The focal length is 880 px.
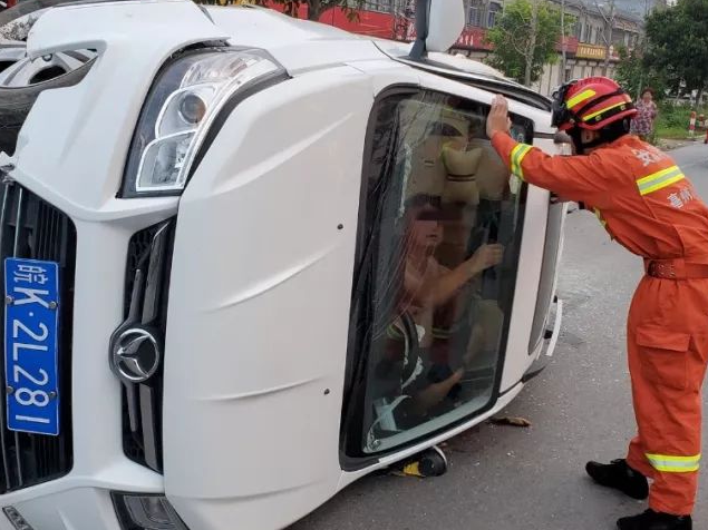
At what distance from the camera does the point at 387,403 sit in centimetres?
311

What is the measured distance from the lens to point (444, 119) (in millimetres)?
3064

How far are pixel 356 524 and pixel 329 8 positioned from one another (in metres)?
7.65

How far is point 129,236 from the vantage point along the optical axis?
2.23 meters

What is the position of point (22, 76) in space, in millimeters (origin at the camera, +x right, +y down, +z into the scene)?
(-1057, -606, 2818)

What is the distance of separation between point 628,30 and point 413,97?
61.1 metres

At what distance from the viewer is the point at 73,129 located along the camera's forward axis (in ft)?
7.42

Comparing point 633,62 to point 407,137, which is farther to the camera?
point 633,62

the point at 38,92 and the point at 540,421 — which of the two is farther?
the point at 540,421

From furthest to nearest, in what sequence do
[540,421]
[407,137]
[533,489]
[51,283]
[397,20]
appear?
1. [397,20]
2. [540,421]
3. [533,489]
4. [407,137]
5. [51,283]

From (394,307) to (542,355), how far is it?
1.61 meters

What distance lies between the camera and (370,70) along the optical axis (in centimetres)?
261

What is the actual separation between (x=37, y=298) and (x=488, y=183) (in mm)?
1816

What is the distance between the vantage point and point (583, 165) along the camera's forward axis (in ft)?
10.3

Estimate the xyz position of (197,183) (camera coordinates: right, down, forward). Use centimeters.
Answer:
(-38, -20, 217)

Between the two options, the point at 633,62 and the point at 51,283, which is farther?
the point at 633,62

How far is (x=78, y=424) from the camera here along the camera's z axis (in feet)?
7.63

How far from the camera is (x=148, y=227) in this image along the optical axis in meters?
2.23

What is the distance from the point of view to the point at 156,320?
2.28 m

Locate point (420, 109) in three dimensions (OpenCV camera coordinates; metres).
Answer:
(0.22, -0.52, 2.89)

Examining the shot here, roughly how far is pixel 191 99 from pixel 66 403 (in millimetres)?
870

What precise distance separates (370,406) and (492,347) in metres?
0.87

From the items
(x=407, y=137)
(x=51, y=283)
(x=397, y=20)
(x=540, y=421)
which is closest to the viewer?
(x=51, y=283)
